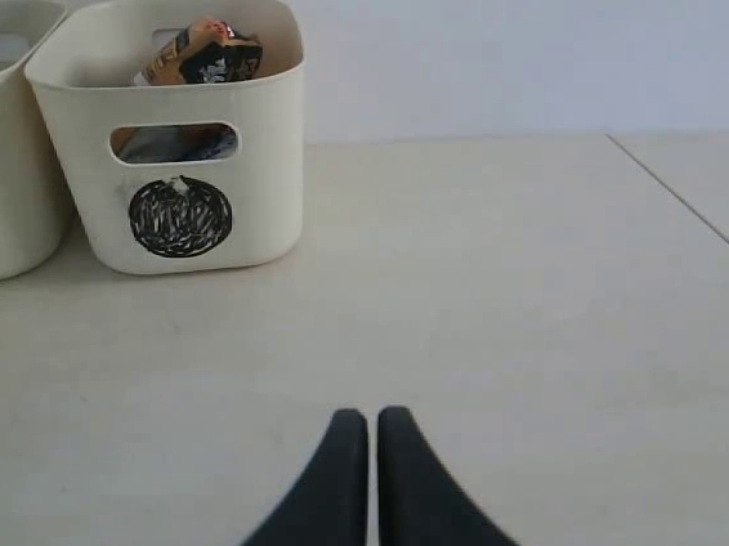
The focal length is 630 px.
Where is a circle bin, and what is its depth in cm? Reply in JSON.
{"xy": [264, 155], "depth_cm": 42.2}
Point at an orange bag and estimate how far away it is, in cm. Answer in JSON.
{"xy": [205, 53], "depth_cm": 45.5}
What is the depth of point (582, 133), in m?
0.694
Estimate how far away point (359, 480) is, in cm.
9.1
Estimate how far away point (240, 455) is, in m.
0.336
